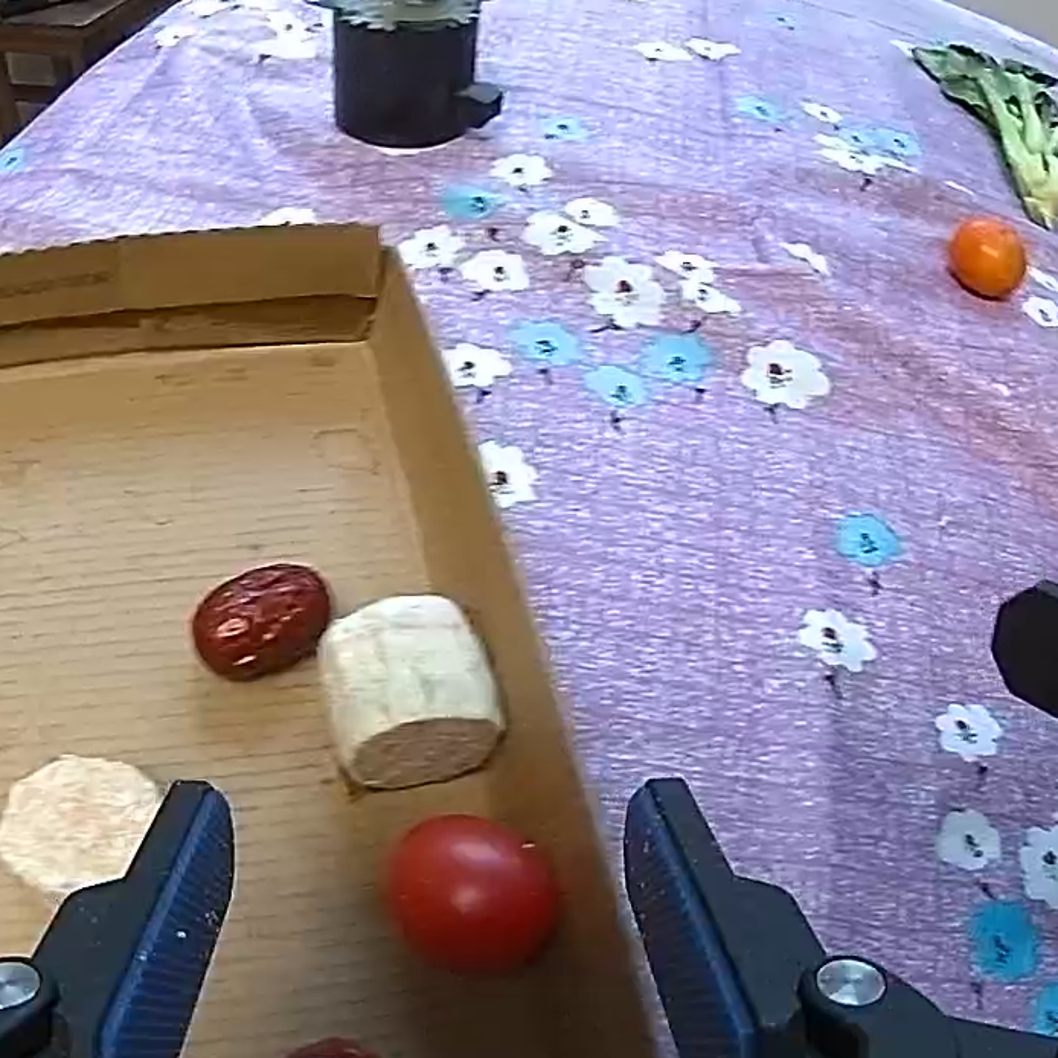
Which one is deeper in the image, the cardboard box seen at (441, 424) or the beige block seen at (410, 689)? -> cardboard box
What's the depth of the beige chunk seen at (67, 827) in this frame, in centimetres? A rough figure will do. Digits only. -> 16
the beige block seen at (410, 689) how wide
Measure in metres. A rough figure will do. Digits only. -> 0.03
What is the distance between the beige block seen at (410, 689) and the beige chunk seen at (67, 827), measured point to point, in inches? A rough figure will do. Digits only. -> 3
